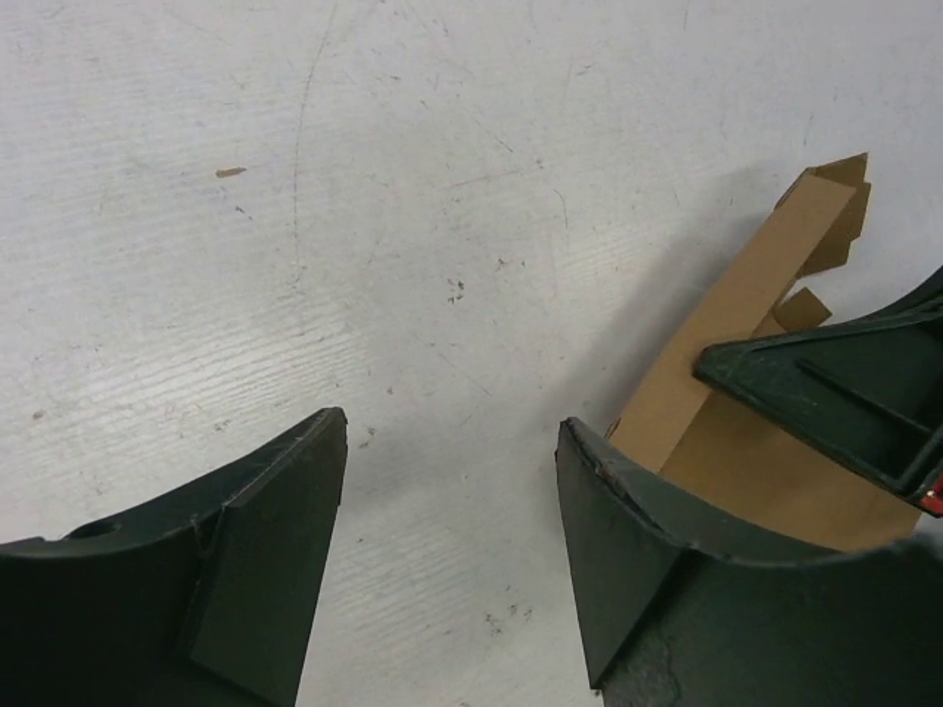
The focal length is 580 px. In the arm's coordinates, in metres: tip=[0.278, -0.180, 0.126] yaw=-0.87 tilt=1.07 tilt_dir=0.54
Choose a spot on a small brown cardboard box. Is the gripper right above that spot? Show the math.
Small brown cardboard box: pixel (679, 427)
Where the gripper would land: (387, 437)
Offset right in the picture ≈ 0.099 m
Offset up in the picture ≈ 0.004 m
Picture right, in the arm's axes = (cos(yaw), sin(yaw)) = (cos(-0.87), sin(-0.87)) = (0.645, -0.764)
Picture up, in the arm's axes = (-sin(yaw), cos(yaw)) = (0.764, 0.645)
Move = offset right * picture right + offset up * picture up = 0.099 * (0.645, -0.764) + 0.004 * (0.764, 0.645) = (0.067, -0.073) m
Goal = tip + move = (0.278, -0.180) + (0.067, -0.073) = (0.345, -0.253) m
Length of the move = sqrt(0.067^2 + (-0.073)^2) = 0.099 m
Lined up (within 0.02 m)? 0.099 >= 0.02, so no
